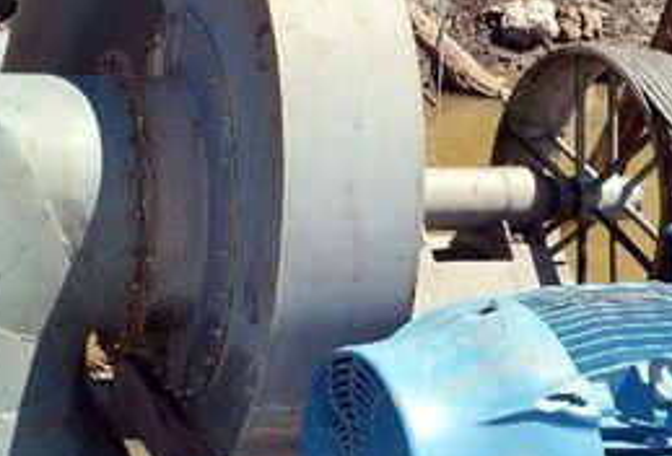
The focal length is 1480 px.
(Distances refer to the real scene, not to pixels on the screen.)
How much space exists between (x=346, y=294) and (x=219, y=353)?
419 mm

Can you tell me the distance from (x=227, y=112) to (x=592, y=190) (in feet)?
5.99

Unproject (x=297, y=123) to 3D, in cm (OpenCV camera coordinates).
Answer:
(-8, -22, 303)

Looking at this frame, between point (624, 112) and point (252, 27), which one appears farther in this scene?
point (624, 112)

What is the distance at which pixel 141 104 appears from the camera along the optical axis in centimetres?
344

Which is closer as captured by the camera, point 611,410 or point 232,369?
point 611,410

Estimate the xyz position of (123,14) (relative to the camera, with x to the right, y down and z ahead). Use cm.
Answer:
(-65, -65, 445)

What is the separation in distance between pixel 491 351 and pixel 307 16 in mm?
1025

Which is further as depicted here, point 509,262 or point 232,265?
point 509,262

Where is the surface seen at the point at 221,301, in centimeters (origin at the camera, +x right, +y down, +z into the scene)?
(-26, 17, 337)

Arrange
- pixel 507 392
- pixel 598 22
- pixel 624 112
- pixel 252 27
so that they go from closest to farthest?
1. pixel 507 392
2. pixel 252 27
3. pixel 624 112
4. pixel 598 22

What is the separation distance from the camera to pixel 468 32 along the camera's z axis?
523 inches

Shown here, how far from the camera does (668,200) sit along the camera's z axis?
407 centimetres

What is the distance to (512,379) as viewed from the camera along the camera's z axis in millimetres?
2317

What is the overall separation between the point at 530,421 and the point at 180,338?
1.43m

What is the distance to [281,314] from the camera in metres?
3.08

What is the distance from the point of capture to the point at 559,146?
5139 mm

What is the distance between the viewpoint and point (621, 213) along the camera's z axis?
16.0 ft

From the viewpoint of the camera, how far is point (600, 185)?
479cm

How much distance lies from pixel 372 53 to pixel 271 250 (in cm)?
47

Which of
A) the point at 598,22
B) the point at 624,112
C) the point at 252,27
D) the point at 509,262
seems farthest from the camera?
the point at 598,22

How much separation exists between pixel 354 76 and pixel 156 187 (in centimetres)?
57

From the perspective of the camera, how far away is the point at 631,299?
2655 millimetres
